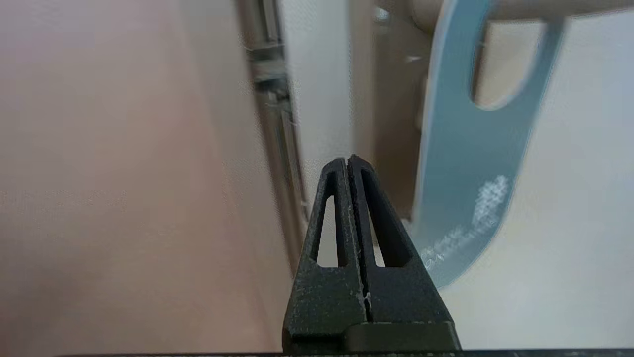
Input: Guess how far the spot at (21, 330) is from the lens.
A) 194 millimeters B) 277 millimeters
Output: B) 277 millimeters
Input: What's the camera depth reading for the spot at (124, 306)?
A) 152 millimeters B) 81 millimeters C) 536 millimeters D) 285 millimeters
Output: D) 285 millimeters
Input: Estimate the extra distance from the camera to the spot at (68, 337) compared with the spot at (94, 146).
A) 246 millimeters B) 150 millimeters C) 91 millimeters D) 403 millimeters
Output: C) 91 millimeters
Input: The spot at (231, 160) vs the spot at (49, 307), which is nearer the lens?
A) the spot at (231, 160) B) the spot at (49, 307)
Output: A) the spot at (231, 160)
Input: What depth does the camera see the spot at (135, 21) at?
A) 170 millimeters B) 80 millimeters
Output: A) 170 millimeters
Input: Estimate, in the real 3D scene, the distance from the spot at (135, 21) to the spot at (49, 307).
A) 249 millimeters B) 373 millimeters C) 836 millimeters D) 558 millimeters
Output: A) 249 millimeters
